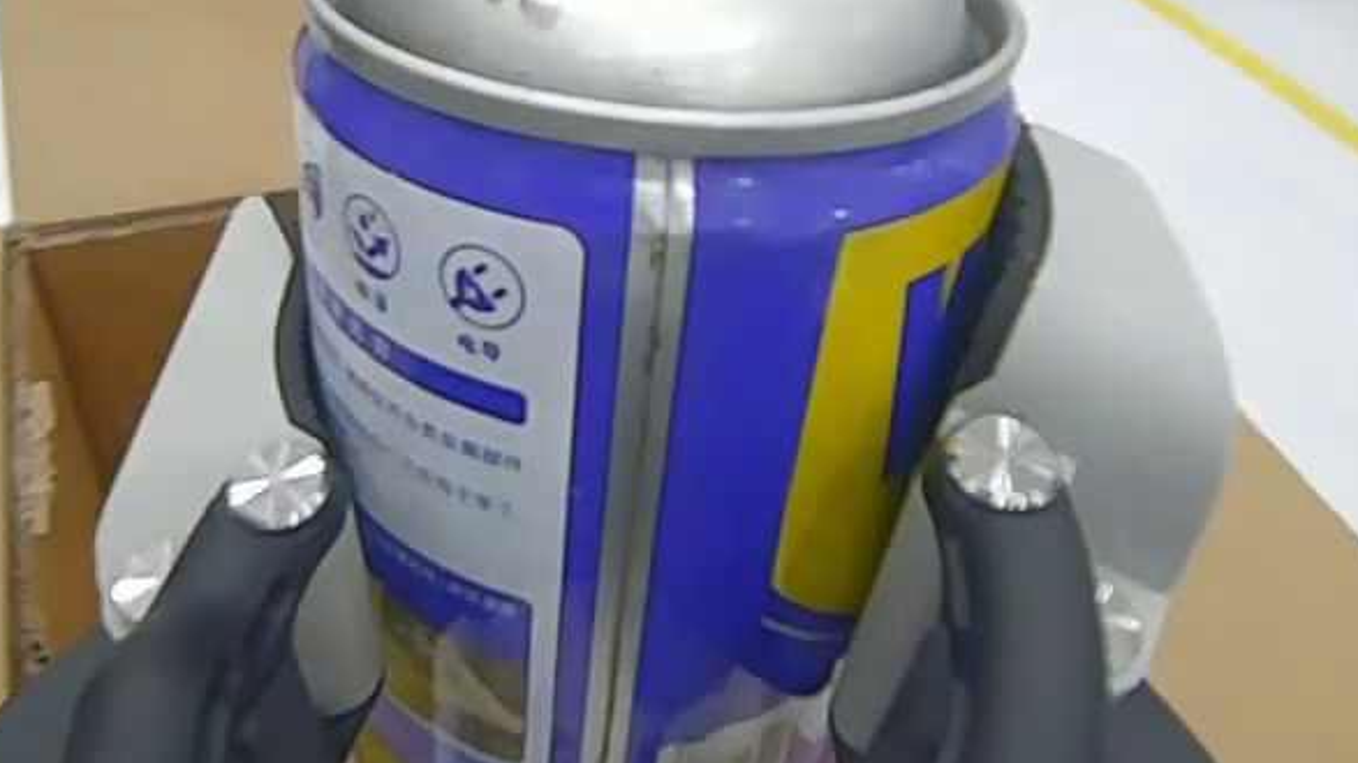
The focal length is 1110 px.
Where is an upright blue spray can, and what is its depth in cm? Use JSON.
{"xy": [632, 230], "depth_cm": 7.8}
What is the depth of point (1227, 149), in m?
2.01
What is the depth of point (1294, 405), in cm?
153.6
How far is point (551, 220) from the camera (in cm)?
7.8
